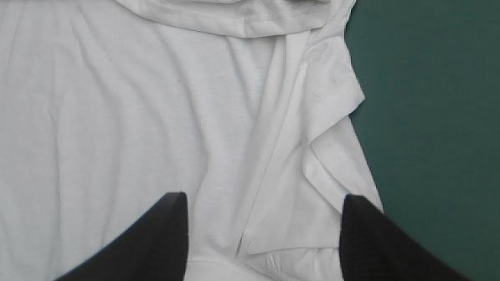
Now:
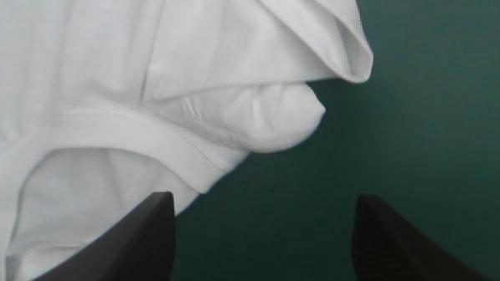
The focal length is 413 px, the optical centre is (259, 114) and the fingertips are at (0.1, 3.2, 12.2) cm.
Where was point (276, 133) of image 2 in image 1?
out of view
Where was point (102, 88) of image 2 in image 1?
[214, 243]
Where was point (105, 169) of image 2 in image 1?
out of view
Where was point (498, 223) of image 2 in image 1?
out of view
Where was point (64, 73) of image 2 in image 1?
[191, 230]
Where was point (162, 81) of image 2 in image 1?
[254, 241]
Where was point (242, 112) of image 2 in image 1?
[307, 267]
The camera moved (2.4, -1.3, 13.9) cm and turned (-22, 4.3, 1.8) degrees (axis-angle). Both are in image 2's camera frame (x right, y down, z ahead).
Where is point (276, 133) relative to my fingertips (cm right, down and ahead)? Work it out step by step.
Same point in image 1: out of view, so can't triangulate
Estimated depth: about 23.7 cm
Right of the camera = (x - centre x) * depth / focal length = (276 - 259) * 23.7 / 413 = 1.0 cm
Down from the camera = (y - centre y) * depth / focal length = (133 - 114) * 23.7 / 413 = 1.1 cm
Offset = (right, down, depth) - fingertips = (1.0, 1.1, 23.7) - (0.1, 3.2, 12.2) = (0.9, -2.1, 11.5) cm
Between the fingers? no
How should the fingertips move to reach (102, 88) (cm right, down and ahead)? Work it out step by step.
Same point in image 1: (214, 243)
Lens distortion: small
Corrected for the turn = (214, 243) rotated by (22, -4.3, -1.8) degrees = (186, 83)
Disparity in x = 186 - 102 = 84 px
Pixels from centre = 186 - 259 = -73 px
Depth = (focal length * move right - pixels from centre * move ahead) / disparity = (413 * 2.4 - (-73) * 13.9) / 84 = (991.2 - (-1014.7)) / 84 = 2005.9 / 84 = 23.9 cm
Right of the camera = (x - centre x) * depth / focal length = (102 - 259) * 23.9 / 413 = -9.1 cm
Down from the camera = (y - centre y) * depth / focal length = (88 - 114) * 23.9 / 413 = -1.5 cm
Offset = (right, down, depth) - fingertips = (-9.1, -1.5, 23.9) - (0.1, 3.2, 12.2) = (-9.2, -4.7, 11.7) cm
Between the fingers? no
